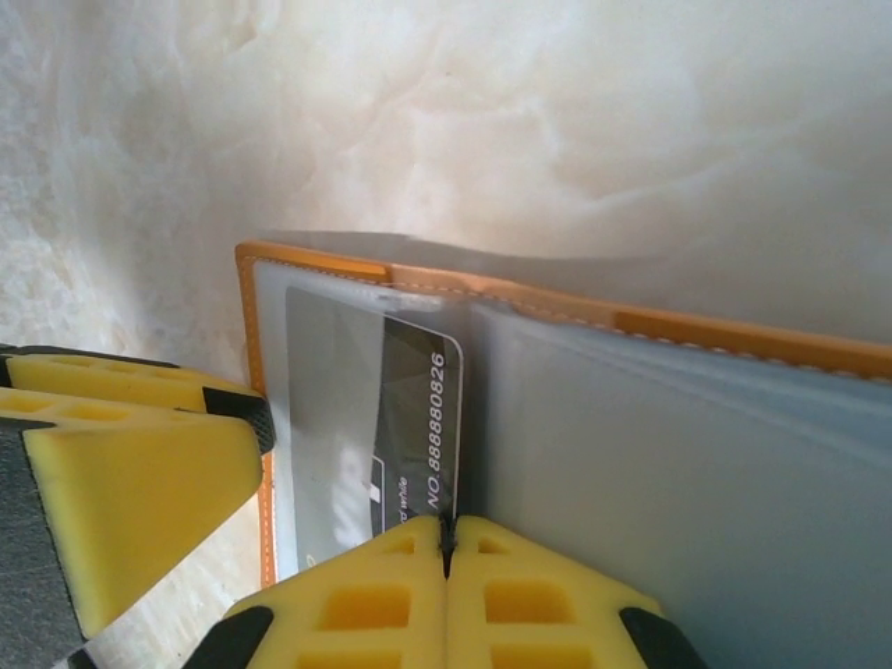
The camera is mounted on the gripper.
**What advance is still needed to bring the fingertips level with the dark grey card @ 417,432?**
15mm

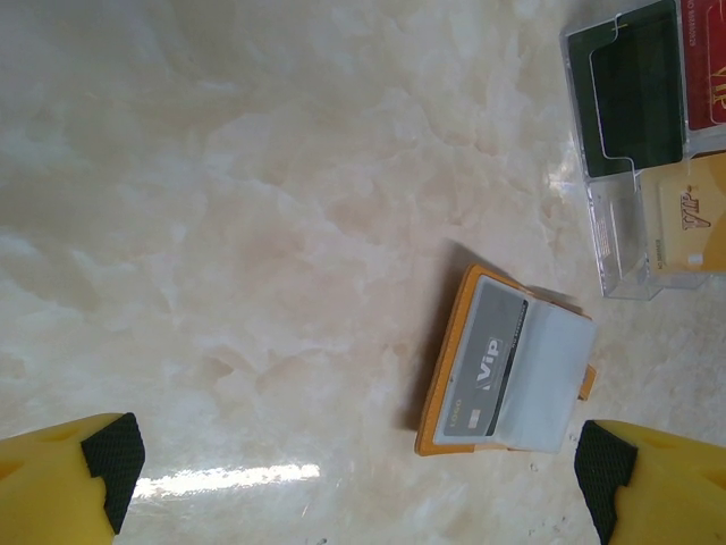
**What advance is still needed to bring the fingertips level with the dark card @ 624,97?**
231mm

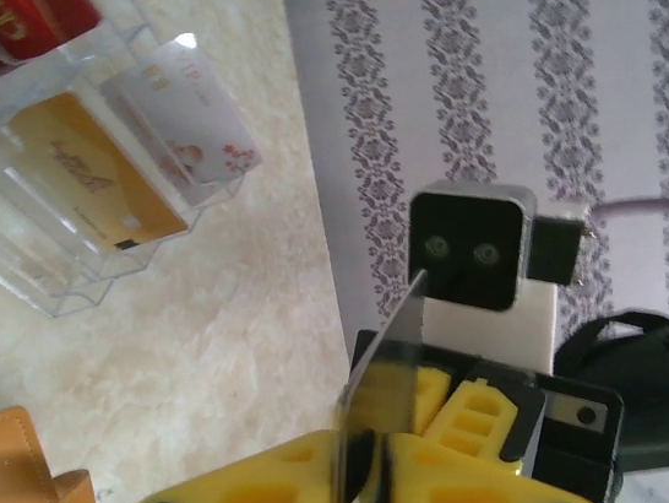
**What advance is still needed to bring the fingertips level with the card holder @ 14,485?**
84mm

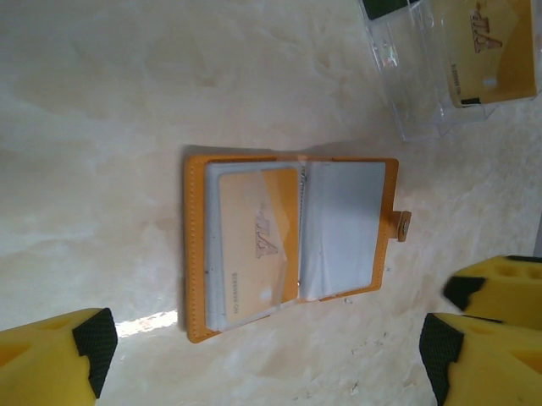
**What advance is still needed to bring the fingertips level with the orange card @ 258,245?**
95mm

